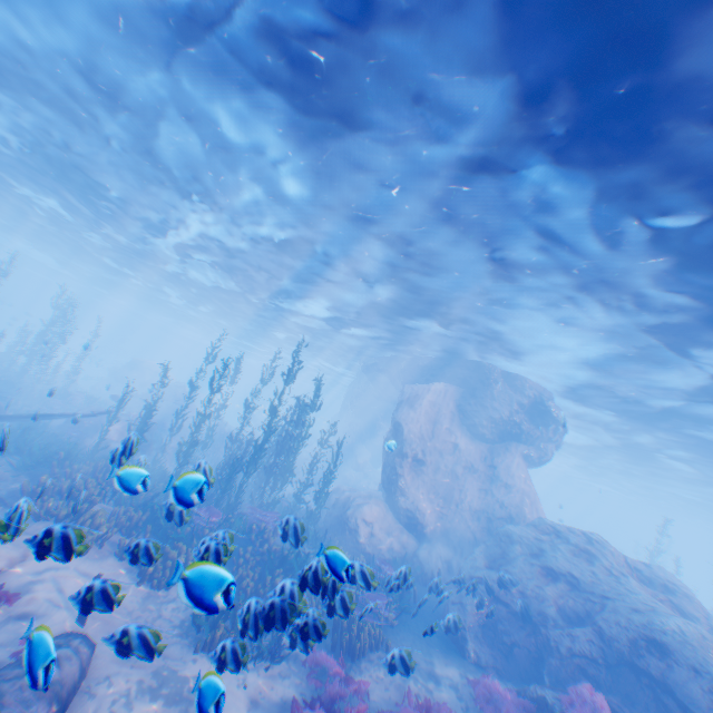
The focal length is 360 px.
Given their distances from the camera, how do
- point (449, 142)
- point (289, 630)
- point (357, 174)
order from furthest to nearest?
point (357, 174), point (449, 142), point (289, 630)

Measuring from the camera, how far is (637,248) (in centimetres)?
930

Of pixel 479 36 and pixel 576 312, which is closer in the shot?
pixel 479 36

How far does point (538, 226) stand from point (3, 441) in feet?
41.2

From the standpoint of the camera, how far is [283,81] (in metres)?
8.52

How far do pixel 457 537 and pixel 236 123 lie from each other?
18926 mm

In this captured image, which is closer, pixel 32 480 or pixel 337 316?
pixel 32 480

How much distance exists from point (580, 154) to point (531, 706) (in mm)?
12548

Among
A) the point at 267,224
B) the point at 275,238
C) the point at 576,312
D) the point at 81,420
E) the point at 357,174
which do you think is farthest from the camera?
the point at 81,420

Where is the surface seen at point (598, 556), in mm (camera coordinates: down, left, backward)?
(7520, -9112, -13406)

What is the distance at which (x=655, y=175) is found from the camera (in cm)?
734

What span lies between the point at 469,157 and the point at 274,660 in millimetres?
13132

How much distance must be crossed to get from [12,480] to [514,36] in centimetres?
1841

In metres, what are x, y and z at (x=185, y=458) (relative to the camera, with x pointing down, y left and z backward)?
(4.12, 6.91, -14.41)

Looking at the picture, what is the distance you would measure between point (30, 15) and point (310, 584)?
15.3m

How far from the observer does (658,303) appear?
10969mm

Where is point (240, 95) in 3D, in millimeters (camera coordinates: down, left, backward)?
(-6876, 3064, -9383)

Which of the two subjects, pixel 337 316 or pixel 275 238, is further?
pixel 337 316

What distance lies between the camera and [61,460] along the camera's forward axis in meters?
13.7

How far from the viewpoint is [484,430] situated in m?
20.0

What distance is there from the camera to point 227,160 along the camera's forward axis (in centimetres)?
1227

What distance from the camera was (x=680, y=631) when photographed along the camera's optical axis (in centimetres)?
946

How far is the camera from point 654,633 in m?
9.46
